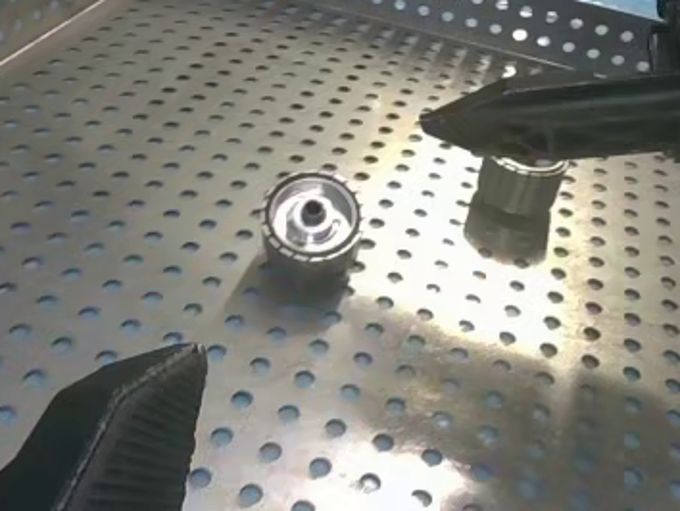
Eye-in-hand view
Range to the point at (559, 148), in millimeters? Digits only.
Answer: 245
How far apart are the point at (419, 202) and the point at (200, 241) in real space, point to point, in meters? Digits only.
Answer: 0.096
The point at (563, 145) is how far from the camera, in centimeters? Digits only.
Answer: 24.2
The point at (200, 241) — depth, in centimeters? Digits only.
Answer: 29.2
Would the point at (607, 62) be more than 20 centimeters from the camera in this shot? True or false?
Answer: True
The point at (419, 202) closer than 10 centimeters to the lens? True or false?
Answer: False
